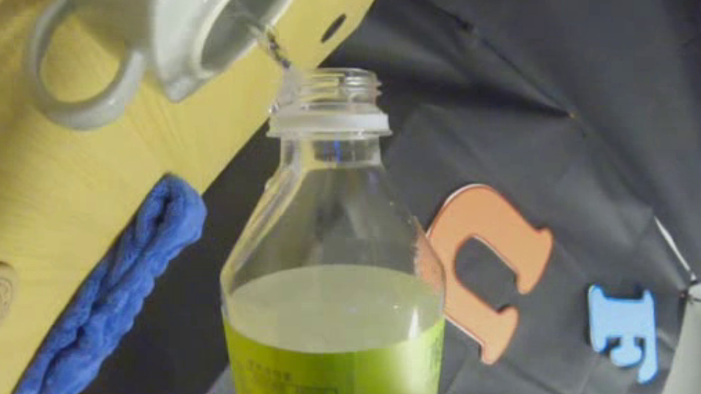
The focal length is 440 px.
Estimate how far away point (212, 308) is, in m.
0.580
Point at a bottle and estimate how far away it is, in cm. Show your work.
Location: (329, 271)
Edge pixels: (224, 321), (443, 321)
Apparent size = 443 - 224 = 219 px
Real size ~ 5.4 cm
Distance = focal length * real size / apparent size = 440 * 5.4 / 219 = 10.8 cm
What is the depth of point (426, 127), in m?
0.822
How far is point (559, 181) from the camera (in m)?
0.968
